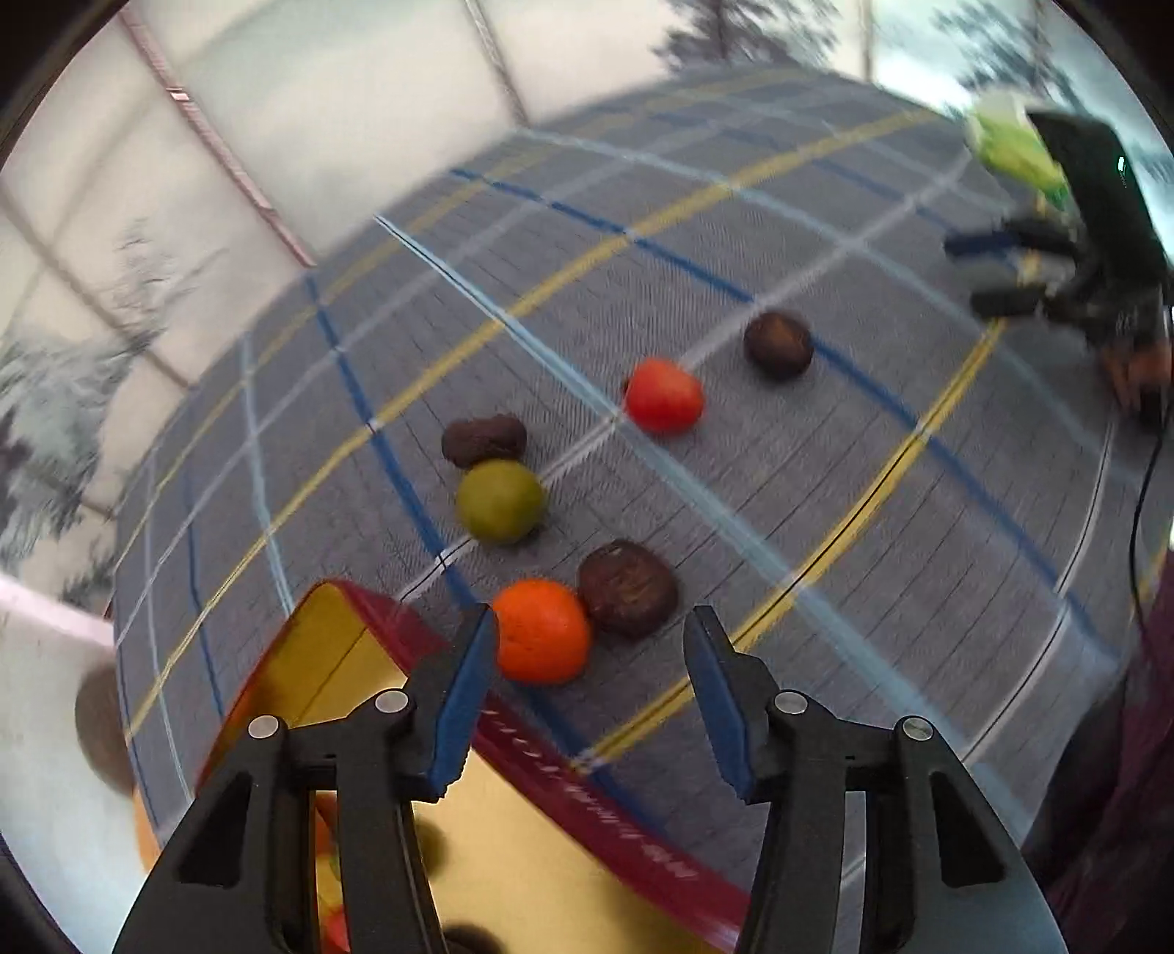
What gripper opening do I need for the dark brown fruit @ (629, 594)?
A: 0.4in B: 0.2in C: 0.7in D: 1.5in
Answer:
D
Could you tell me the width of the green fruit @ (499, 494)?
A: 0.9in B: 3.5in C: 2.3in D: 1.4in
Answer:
D
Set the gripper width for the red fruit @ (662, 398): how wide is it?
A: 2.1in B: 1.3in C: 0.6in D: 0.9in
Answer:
B
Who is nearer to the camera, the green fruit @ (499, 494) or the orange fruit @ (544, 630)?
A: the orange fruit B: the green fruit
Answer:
A
